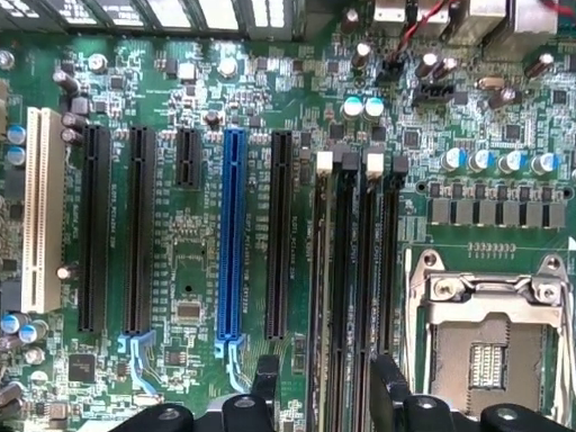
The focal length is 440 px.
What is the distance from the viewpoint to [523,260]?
0.196m

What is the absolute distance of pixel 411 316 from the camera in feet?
0.631

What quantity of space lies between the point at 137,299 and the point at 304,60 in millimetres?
128

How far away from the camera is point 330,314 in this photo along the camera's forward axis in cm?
19.3

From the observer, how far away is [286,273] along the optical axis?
0.191 meters

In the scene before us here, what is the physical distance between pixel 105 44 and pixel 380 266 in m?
0.157

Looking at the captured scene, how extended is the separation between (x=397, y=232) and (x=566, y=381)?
0.332 feet

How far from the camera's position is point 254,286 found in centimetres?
19.6

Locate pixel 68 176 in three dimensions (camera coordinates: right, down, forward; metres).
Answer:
(-0.097, -0.018, 0.197)

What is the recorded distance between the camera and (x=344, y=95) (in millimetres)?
201

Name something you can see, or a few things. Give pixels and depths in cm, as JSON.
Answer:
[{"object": "CPU socket", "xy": [482, 339], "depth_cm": 19.2}, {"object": "green motherboard", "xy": [189, 272], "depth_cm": 19.7}]

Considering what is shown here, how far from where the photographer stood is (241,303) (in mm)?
195

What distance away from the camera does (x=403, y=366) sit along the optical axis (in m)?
0.191

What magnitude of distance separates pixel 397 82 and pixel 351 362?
4.96 inches

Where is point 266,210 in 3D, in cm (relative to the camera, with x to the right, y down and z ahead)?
(-1.0, -0.2, 19.7)
